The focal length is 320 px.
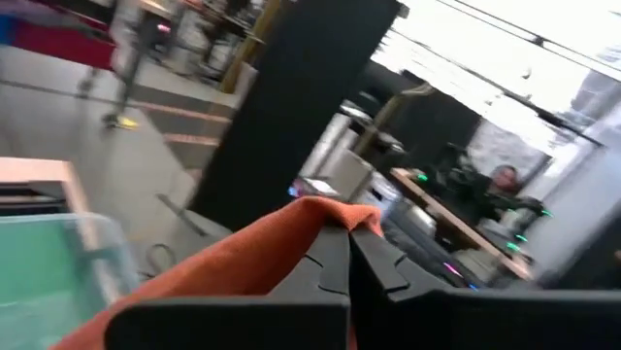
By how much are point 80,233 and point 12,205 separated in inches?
8.32

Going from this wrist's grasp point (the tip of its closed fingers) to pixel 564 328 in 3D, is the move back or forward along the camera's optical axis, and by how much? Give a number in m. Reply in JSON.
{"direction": "back", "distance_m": 0.074}

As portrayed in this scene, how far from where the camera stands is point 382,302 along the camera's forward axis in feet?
0.209

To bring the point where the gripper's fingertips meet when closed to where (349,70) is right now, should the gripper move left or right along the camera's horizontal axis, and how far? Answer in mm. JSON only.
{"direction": "right", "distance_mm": 184}

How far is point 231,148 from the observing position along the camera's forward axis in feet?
6.393

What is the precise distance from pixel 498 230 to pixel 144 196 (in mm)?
2861

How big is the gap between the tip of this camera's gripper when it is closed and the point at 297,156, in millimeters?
1847

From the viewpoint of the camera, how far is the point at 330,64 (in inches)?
67.79

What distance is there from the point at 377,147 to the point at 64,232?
289.9 centimetres

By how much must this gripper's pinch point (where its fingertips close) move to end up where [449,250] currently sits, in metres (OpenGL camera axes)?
(1.226, -0.657, -2.753)

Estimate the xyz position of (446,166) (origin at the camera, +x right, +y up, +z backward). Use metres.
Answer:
(1.301, 0.094, -3.080)

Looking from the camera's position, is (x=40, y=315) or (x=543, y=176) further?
(x=543, y=176)

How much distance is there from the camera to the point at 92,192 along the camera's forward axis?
6.684 feet

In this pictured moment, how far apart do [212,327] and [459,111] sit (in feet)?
11.211

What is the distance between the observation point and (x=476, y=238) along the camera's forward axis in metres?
2.561

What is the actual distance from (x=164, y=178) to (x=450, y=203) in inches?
99.53

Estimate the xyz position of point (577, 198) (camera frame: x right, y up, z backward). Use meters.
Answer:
(2.459, -0.210, -2.902)

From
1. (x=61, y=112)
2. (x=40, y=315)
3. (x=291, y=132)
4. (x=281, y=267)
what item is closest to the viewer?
(x=281, y=267)

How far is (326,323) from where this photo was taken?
35 mm

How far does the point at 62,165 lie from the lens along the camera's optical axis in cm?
70.9

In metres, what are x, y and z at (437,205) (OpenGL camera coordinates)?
(1.078, -0.257, -2.755)

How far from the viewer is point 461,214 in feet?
9.263

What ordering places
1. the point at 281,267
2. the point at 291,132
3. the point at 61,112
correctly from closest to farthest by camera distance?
the point at 281,267, the point at 291,132, the point at 61,112

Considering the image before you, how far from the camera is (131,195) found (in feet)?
7.195

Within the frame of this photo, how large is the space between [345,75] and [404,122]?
1.646 metres

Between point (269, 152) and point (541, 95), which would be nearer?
point (269, 152)
